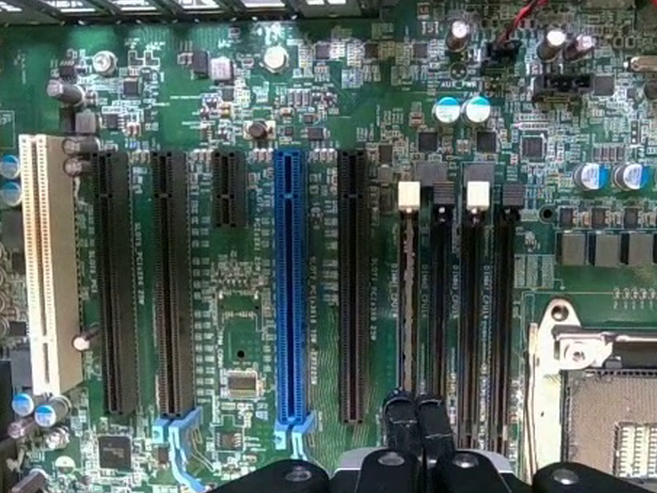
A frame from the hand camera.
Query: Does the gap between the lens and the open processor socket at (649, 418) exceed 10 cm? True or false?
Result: True.
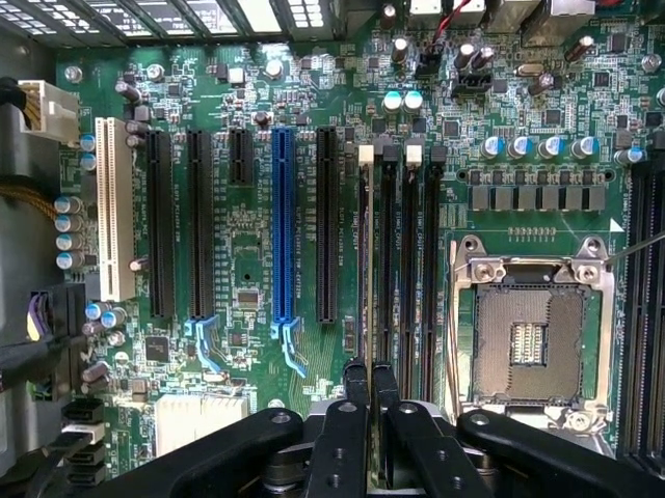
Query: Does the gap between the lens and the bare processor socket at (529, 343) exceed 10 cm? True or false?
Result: True.
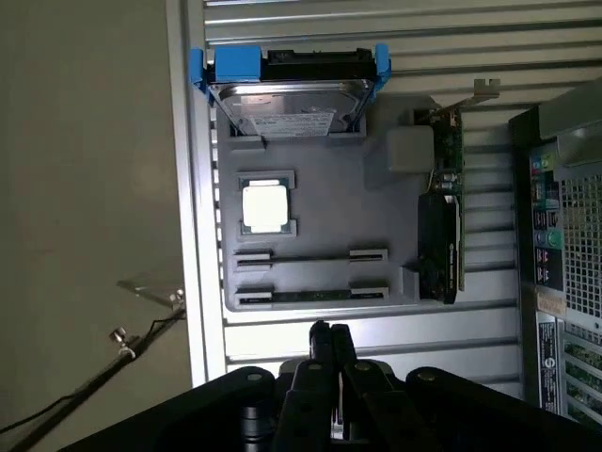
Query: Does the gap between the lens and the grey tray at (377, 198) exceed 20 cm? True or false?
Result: True.
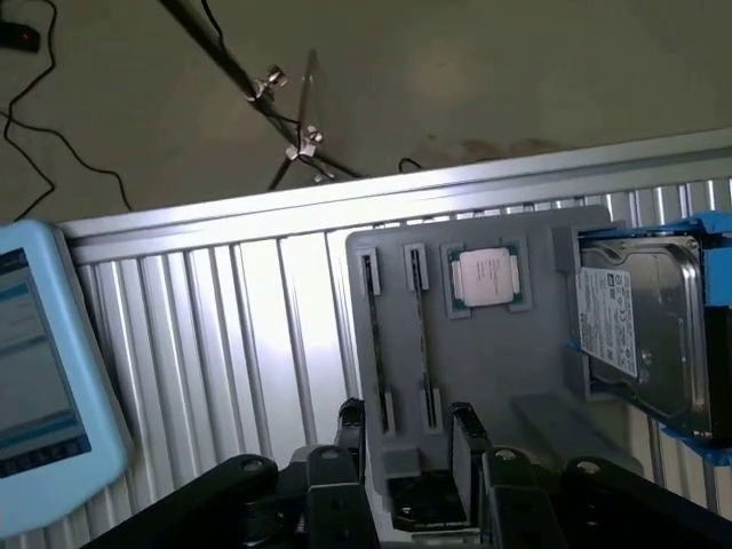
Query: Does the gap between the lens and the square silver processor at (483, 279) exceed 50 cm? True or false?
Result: False.
